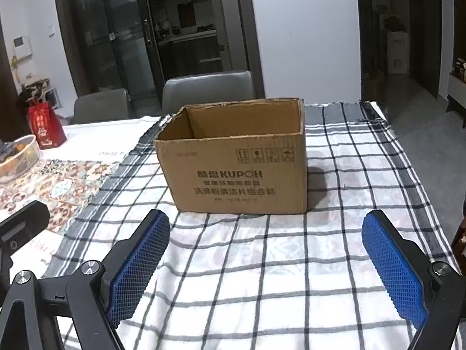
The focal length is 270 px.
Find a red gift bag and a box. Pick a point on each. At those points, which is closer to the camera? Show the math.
Red gift bag: at (45, 125), depth ≈ 78.8 cm
Box: at (224, 156), depth ≈ 38.7 cm
Comparison: 38.7 < 78.8
Closer to the camera: box
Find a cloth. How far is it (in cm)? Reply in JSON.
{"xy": [263, 306], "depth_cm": 28.9}
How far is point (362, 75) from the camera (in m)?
1.52
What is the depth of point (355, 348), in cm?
21.8
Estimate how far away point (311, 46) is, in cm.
146.5
